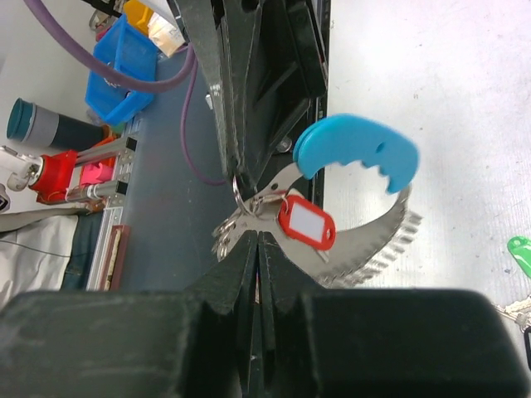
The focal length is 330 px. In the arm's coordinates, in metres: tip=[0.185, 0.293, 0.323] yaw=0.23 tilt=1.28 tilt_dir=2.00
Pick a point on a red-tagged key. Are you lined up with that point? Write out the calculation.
Red-tagged key: pixel (304, 223)
Spot straight below the gripper: (401, 289)
Gap right in the picture ≈ 0.010 m (measured parallel to the ground, though from here the point appears left of the landing spot)
Gap up in the picture ≈ 0.013 m
Picture right, in the arm's axes = (cos(yaw), sin(yaw)) = (cos(0.23), sin(0.23)) = (0.974, 0.228)
Picture up, in the arm's axes = (-sin(yaw), cos(yaw)) = (-0.228, 0.974)
Move = gap right · picture right + gap up · picture up = 0.010 · (0.974, 0.228) + 0.013 · (-0.228, 0.974) = (0.007, 0.015) m
Target = tip + move = (0.185, 0.293) + (0.007, 0.015) = (0.192, 0.308) m
Length of the move = √(0.007² + 0.015²) = 0.017 m
Lined up (within 0.02 m)? 0.017 < 0.02, so yes
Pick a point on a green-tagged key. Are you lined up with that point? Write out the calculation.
Green-tagged key: pixel (518, 246)
Spot straight below the gripper: (401, 289)
Gap right in the picture ≈ 0.127 m
Gap up in the picture ≈ 0.039 m
Picture right, in the arm's axes = (cos(yaw), sin(yaw)) = (cos(0.23), sin(0.23)) = (0.974, 0.228)
Picture up, in the arm's axes = (-sin(yaw), cos(yaw)) = (-0.228, 0.974)
Move = gap right · picture right + gap up · picture up = 0.127 · (0.974, 0.228) + 0.039 · (-0.228, 0.974) = (0.115, 0.067) m
Target = tip + move = (0.185, 0.293) + (0.115, 0.067) = (0.300, 0.360) m
Length of the move = √(0.115² + 0.067²) = 0.133 m
Lined up (within 0.02 m)? 0.133 ≥ 0.02, so no
